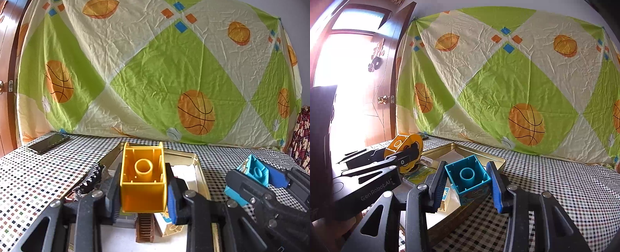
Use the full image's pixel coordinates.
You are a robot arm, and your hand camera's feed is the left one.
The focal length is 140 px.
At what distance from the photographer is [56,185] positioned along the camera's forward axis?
210 mm

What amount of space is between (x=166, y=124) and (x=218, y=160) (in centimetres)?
22.1

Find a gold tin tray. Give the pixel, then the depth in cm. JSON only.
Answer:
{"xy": [200, 177], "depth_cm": 25.2}

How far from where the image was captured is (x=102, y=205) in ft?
0.229

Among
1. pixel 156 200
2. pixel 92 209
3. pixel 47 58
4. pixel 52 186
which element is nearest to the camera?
pixel 92 209

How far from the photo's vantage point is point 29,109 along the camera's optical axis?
1.382 feet

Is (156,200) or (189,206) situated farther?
(156,200)

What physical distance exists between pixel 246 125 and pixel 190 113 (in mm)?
283

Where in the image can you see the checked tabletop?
(13, 195)

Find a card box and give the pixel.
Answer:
(172, 226)

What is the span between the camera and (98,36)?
0.388 metres

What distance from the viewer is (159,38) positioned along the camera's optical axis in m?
0.414

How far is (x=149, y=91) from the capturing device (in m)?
0.459

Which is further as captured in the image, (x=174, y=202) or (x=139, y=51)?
(x=139, y=51)

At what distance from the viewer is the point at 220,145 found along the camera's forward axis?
1.793 ft

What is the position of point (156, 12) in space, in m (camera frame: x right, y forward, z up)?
(0.014, 0.387, 0.410)

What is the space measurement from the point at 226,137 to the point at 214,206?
1.729ft

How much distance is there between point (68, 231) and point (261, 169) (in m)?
0.175

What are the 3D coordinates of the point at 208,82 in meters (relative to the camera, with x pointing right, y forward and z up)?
(0.195, 0.466, 0.158)

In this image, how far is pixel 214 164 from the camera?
40.3 centimetres
